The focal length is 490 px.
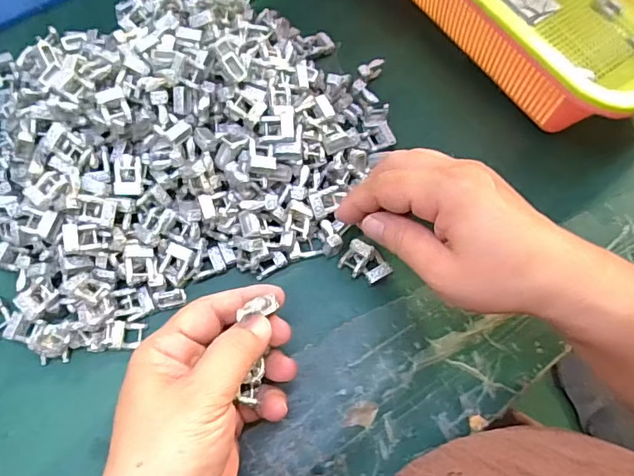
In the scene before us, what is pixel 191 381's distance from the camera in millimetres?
213

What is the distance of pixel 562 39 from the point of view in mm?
393

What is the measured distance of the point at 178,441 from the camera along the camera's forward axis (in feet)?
0.656

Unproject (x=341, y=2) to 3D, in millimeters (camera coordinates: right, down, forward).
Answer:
(20, -198, 413)

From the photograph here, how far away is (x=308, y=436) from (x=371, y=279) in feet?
0.328

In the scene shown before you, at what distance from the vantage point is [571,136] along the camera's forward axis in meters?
0.364

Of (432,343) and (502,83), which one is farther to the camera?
(502,83)

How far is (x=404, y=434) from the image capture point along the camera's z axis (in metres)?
0.284

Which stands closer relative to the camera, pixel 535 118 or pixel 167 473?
pixel 167 473

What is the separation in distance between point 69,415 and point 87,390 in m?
0.016

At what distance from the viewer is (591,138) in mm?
364

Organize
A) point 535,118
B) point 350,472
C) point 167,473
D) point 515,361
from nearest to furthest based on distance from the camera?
point 167,473
point 350,472
point 515,361
point 535,118

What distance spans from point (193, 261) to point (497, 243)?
0.576ft

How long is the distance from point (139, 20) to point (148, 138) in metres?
0.122

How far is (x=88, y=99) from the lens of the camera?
0.295 m

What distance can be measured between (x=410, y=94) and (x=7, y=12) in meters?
0.316

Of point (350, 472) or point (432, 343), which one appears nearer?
point (350, 472)

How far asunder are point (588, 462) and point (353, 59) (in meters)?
0.305

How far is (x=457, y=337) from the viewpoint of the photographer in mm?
308

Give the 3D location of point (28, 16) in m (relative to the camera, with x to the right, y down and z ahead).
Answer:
(-0.230, -0.177, 0.381)

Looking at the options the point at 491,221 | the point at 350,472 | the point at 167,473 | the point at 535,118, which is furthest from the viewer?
the point at 535,118

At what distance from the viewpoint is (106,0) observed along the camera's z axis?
15.53 inches

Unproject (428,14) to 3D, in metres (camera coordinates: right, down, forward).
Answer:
(0.087, -0.175, 0.387)
